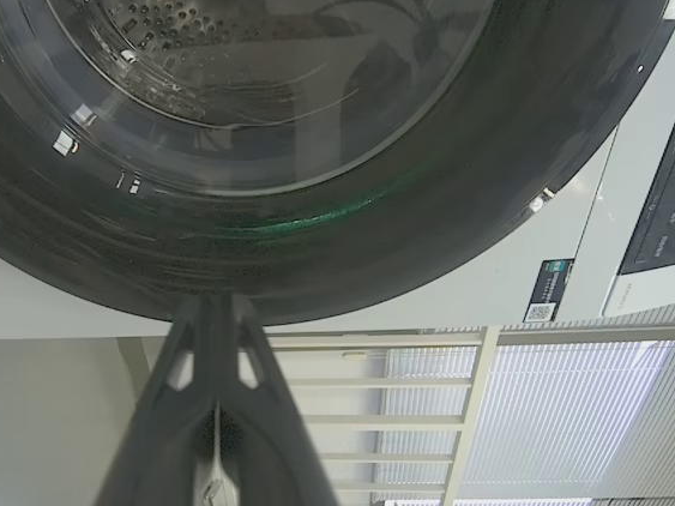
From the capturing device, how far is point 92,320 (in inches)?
18.29

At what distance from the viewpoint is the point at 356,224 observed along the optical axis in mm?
465

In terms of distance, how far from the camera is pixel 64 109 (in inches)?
16.12

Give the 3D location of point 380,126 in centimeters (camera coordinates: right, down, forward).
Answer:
(3.1, -9.7, 46.0)

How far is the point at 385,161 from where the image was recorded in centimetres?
46.3

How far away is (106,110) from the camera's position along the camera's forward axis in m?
0.43

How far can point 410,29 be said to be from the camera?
42.8 cm

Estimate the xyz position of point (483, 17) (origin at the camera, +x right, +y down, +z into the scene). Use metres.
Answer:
(0.093, -0.154, 0.403)

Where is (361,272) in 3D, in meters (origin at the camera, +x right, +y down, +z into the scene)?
(0.017, 0.015, 0.462)

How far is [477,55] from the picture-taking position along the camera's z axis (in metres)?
0.41

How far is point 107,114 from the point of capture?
1.409 feet

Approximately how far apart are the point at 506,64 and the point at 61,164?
1.058 ft

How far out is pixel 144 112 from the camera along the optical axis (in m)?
0.44
